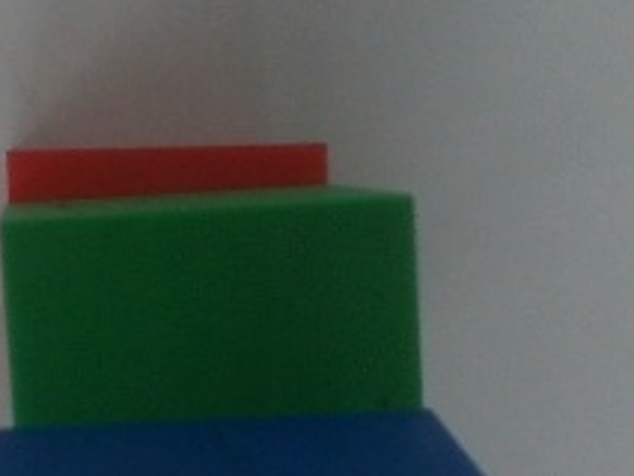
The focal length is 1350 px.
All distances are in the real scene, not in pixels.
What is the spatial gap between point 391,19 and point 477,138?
0.092 feet

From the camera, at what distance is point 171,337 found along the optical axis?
0.522ft

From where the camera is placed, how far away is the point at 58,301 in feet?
0.510

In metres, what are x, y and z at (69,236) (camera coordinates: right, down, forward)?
(-0.029, 0.000, 0.155)

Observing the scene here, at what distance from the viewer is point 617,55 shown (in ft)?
0.877

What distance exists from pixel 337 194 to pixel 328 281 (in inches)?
1.37

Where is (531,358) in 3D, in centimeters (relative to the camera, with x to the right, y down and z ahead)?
(4.1, 2.4, 26.8)

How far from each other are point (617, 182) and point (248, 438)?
5.45 inches

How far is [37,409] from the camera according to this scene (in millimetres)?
157

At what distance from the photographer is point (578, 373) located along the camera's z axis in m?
0.270

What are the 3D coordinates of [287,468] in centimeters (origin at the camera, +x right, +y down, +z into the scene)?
(-0.3, 2.4, 13.7)

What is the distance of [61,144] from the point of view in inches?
9.74

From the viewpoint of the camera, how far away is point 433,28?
260 mm

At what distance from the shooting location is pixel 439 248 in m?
0.263

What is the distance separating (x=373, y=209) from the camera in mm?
166
